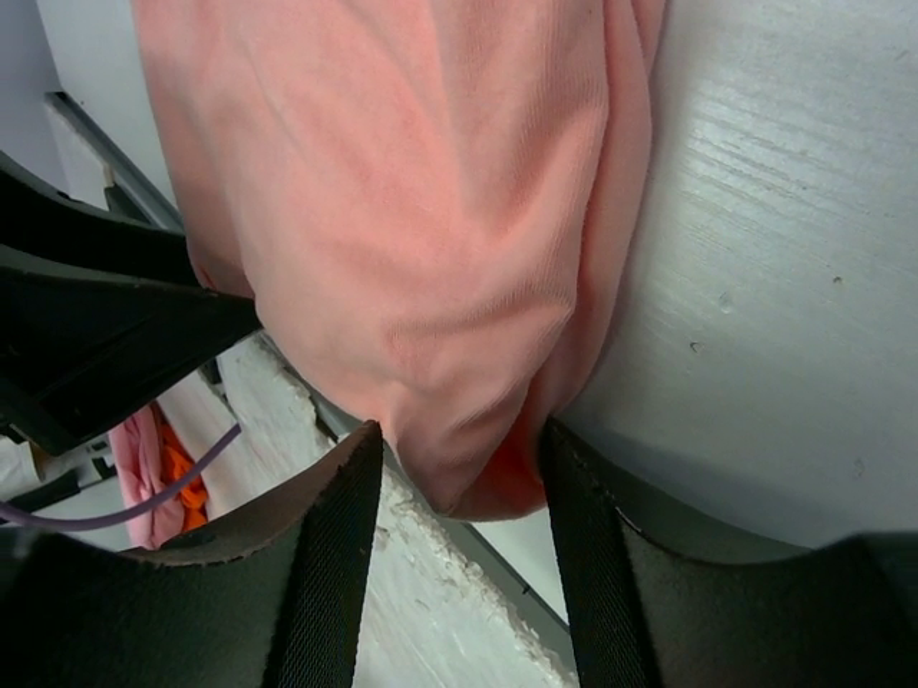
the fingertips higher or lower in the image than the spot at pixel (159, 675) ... higher
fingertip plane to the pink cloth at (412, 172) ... 2.4 centimetres
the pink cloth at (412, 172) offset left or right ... left: 1.1 centimetres
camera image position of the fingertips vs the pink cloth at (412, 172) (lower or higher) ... lower
